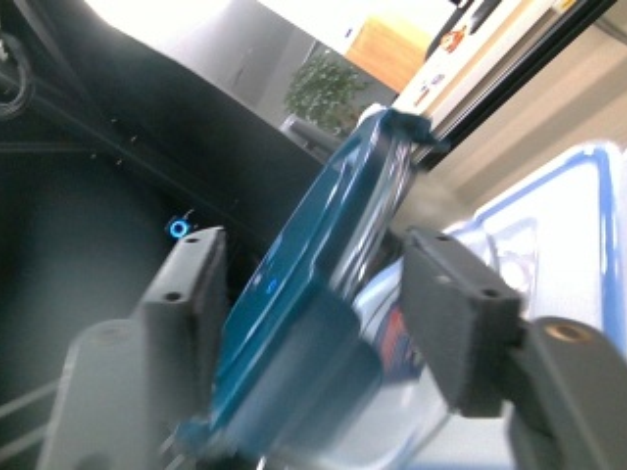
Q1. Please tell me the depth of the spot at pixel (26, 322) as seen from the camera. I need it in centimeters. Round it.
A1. 117 centimeters.

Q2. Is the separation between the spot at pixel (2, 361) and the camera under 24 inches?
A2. No.

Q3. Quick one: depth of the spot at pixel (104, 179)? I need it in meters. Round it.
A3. 1.44 meters.

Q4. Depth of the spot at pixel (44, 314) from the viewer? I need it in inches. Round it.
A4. 47 inches.

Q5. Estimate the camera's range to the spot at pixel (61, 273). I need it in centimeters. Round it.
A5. 127 centimeters.

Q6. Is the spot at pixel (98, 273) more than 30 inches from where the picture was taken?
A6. Yes.

